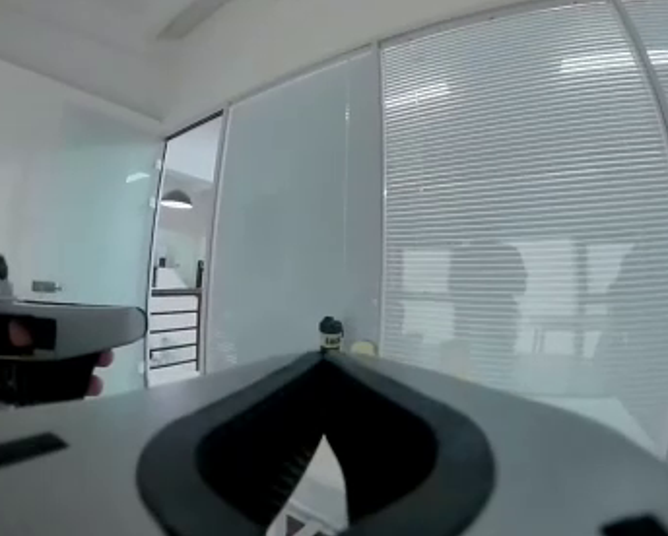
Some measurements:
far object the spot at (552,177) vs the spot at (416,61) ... The spot at (416,61).
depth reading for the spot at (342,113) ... 4.5 ft.
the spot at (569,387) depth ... 2.9 ft.
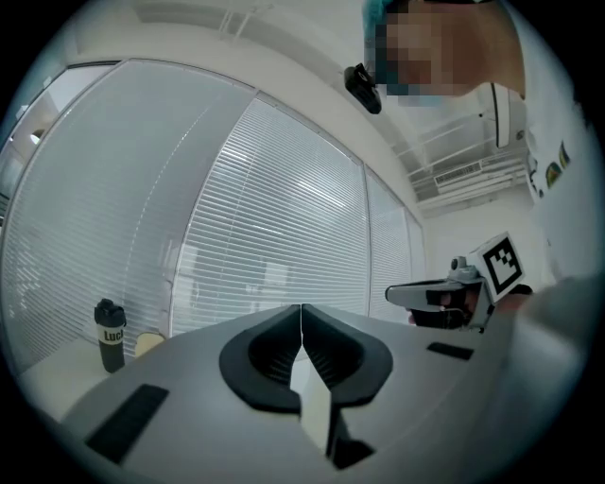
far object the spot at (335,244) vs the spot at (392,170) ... The spot at (392,170).
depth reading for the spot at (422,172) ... 8.1 ft.
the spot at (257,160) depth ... 2.2 ft.
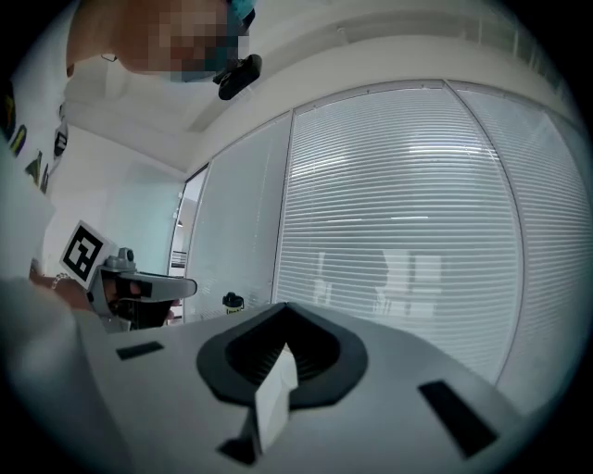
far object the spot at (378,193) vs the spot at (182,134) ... The spot at (182,134).
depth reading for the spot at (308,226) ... 2.2 ft.
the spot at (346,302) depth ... 1.7 ft.
